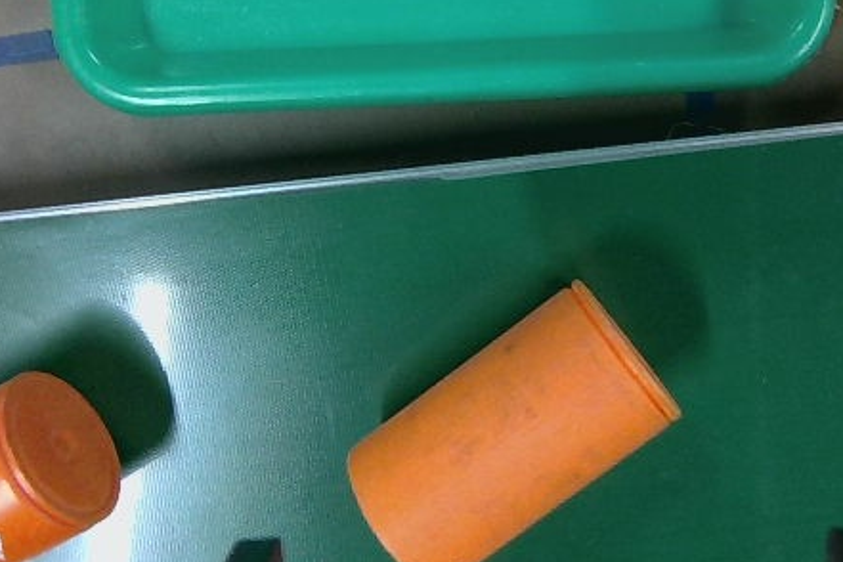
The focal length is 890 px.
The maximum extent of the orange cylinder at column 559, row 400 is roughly 8 centimetres.
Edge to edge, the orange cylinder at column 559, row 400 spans 5 centimetres.
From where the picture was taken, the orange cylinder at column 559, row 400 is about 23 centimetres away.
